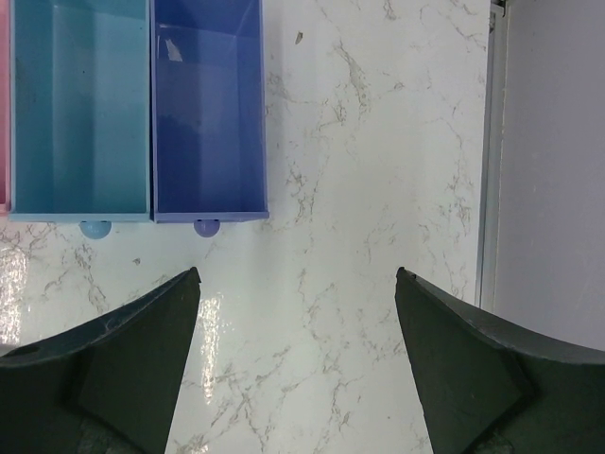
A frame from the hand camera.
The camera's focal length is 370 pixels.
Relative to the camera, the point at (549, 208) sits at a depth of 410mm.
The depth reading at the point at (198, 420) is 307mm.
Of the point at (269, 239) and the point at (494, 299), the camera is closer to the point at (269, 239).
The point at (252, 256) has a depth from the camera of 325mm.
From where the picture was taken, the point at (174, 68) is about 305mm away.
